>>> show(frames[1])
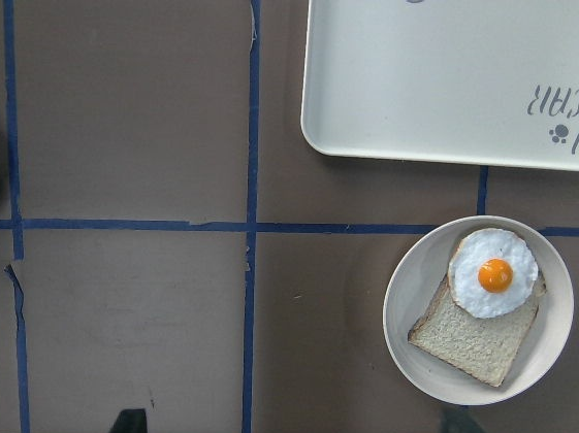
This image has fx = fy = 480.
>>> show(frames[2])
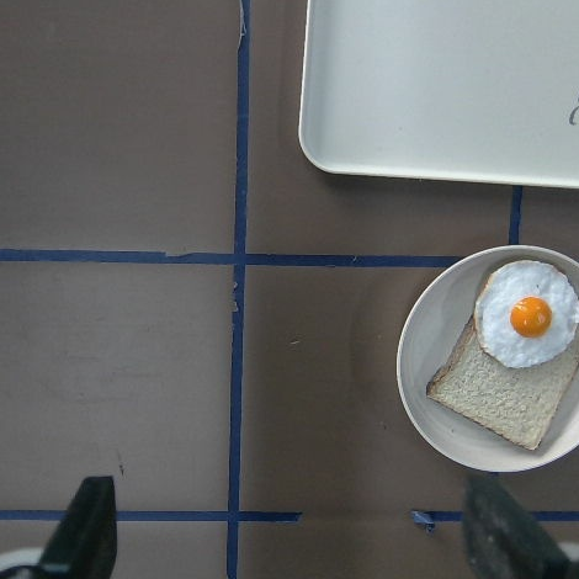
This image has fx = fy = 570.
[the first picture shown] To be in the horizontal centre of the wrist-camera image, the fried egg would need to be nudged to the left.
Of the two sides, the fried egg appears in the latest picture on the right.
